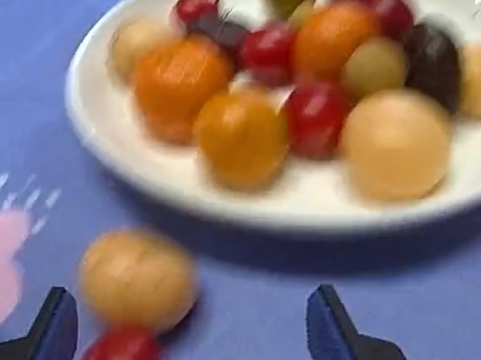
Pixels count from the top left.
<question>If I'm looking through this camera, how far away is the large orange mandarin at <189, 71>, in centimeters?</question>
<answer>21.6</answer>
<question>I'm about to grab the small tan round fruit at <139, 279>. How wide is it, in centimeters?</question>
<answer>4.0</answer>
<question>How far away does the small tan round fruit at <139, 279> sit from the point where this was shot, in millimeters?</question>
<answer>157</answer>
